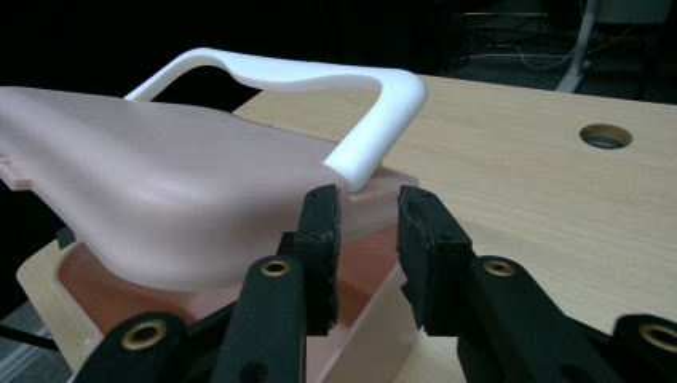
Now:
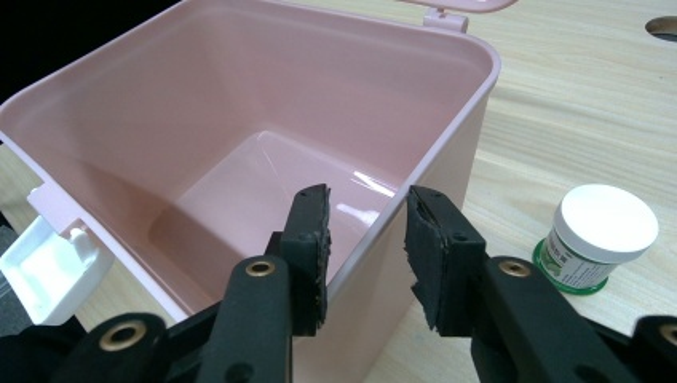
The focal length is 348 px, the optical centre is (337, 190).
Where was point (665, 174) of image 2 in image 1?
[591, 277]
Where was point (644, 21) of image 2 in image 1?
[578, 128]
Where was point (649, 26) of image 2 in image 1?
[583, 132]
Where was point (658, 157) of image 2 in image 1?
[586, 260]
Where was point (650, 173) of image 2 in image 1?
[579, 276]
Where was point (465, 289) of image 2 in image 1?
on the gripper
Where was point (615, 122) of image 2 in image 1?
[553, 226]
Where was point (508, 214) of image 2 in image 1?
hidden
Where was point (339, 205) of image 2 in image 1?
hidden
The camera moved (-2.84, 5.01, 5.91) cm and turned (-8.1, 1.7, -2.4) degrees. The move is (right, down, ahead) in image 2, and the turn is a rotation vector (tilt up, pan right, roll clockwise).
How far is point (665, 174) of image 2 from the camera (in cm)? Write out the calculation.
Same point in image 1: (591, 277)
Lens distortion: small
With the camera's turn undone = (591, 277) rotated by (8.1, -1.7, 2.4) degrees = (566, 235)
Parallax in x = 566 - 665 = -99 px
Pixels from centre = 566 - 337 = 229 px
Depth = (focal length · move right - pixels from centre · move ahead) / parallax = (348 · (-2.84) - 229 · 5.91) / (-99) = (-988.32 - 1353.39) / (-99) = -2341.71 / (-99) = 23.7 cm
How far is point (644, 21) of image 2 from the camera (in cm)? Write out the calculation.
Same point in image 1: (578, 128)
Lens distortion: small
With the camera's turn undone = (578, 128) rotated by (8.1, -1.7, 2.4) degrees = (574, 88)
Parallax in x = 574 - 644 = -70 px
Pixels from centre = 574 - 337 = 237 px
Depth = (focal length · move right - pixels from centre · move ahead) / parallax = (348 · (-2.84) - 237 · 5.91) / (-70) = (-988.32 - 1400.67) / (-70) = -2388.99 / (-70) = 34.1 cm
